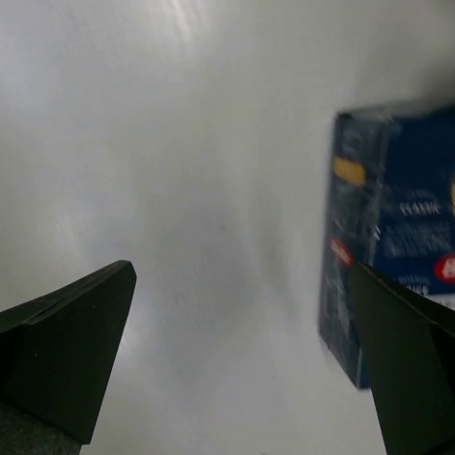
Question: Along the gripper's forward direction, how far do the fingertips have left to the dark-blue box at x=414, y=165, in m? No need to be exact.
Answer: 0.10

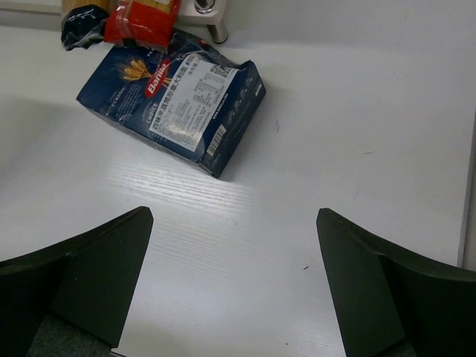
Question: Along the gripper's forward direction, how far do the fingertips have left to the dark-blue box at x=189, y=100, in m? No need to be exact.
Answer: 0.19

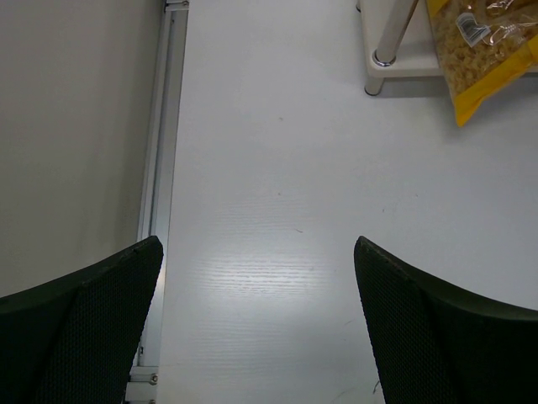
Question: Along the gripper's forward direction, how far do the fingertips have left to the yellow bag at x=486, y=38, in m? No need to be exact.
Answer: 0.29

